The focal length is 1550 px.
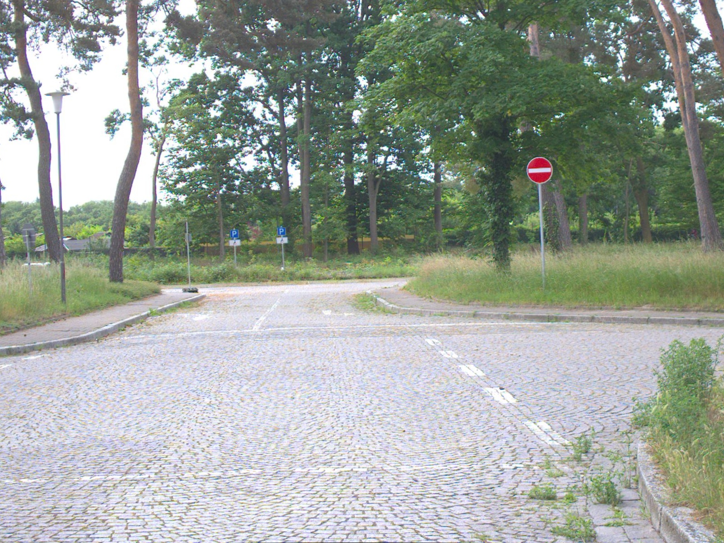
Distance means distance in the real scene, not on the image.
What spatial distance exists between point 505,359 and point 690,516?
1180 cm

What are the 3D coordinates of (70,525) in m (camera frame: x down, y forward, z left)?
(1.41, 8.63, 1.62)

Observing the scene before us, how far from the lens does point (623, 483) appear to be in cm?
915

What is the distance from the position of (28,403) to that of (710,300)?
1788cm

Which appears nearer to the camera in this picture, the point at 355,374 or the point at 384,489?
the point at 384,489

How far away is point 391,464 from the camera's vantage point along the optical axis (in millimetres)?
10701

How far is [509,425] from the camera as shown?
42.5 feet

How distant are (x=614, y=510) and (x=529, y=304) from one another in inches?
1042

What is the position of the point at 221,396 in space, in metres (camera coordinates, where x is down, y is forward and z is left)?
(1.27, 15.90, 1.45)

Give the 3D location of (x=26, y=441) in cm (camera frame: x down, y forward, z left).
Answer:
(139, 1278, 277)

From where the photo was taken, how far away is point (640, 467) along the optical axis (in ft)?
32.4

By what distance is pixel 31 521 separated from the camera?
879cm

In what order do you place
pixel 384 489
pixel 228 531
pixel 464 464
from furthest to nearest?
pixel 464 464
pixel 384 489
pixel 228 531

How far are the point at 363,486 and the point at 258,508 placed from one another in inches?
39.5

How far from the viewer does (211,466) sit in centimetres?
1064

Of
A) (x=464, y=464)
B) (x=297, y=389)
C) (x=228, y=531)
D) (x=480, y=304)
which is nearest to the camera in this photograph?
(x=228, y=531)

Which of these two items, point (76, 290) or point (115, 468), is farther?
point (76, 290)

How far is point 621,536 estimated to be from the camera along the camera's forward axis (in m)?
8.17

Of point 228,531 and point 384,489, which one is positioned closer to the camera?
point 228,531

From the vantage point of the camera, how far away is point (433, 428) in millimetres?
12776

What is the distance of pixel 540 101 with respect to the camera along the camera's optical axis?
36354mm

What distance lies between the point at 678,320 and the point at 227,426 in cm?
1751

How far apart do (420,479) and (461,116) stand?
28539mm
